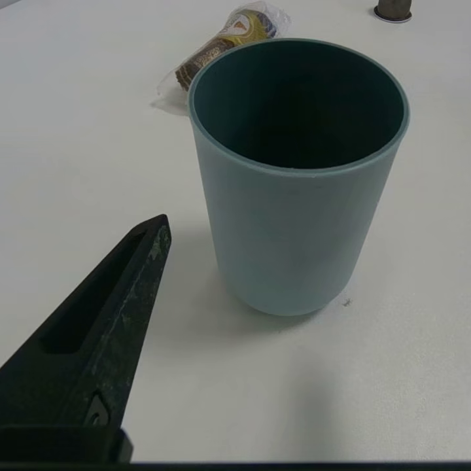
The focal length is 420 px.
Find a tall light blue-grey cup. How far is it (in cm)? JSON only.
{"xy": [299, 105], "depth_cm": 17.5}
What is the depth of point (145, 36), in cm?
34.4
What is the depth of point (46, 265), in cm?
21.1
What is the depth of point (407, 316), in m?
0.20
